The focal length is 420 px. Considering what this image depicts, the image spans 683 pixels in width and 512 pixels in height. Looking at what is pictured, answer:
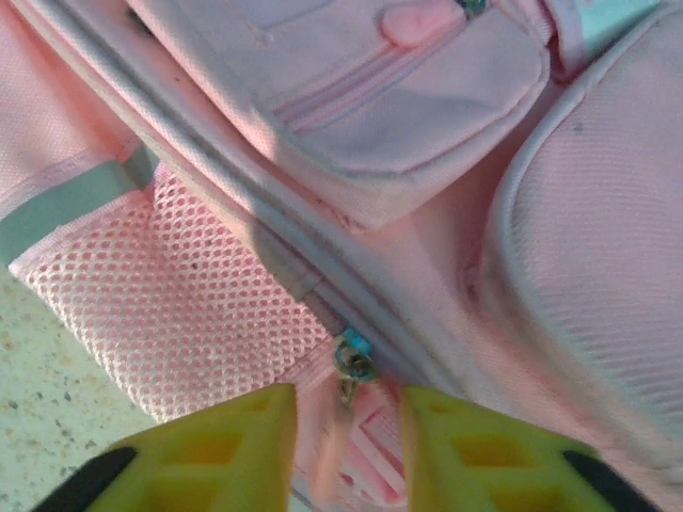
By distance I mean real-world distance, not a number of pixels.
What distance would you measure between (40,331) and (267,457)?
0.141 metres

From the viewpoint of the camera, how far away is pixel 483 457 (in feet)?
0.230

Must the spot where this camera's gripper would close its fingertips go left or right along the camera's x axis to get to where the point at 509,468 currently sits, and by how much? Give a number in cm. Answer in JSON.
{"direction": "right", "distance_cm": 2.3}

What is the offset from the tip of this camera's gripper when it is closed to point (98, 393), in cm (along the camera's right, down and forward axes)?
(-9.6, 1.9, 6.7)

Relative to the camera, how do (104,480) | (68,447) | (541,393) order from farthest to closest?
(68,447)
(541,393)
(104,480)

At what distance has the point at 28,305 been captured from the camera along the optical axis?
0.159 meters

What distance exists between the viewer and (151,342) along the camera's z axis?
0.382 feet

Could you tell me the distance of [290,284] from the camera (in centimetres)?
10.8

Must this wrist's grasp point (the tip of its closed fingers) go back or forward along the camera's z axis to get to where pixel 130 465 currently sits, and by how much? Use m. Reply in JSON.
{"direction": "back", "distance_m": 0.034}

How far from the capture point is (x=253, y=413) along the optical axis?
76 mm

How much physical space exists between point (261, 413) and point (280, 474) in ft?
0.037

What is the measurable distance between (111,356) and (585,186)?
0.148 meters

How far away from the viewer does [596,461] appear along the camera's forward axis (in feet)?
0.197

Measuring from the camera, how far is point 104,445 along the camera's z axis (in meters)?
0.157

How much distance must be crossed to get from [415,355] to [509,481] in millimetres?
52

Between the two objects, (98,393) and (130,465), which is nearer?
(130,465)

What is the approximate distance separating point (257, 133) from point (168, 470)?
0.258 ft

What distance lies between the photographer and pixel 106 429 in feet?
0.520

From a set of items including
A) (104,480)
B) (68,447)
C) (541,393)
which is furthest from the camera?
(68,447)

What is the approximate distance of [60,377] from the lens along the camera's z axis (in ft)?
0.517

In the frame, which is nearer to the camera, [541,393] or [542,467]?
[542,467]

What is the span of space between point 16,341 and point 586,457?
0.609 ft

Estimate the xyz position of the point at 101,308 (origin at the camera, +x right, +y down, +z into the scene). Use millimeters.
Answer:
(-67, 15, 116)

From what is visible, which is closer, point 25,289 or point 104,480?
point 104,480

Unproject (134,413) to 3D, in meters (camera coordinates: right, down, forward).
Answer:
(-0.081, 0.062, 0.162)

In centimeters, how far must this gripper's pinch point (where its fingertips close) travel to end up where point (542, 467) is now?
4.4

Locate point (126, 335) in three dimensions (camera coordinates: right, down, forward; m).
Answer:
(-0.060, 0.023, 0.116)
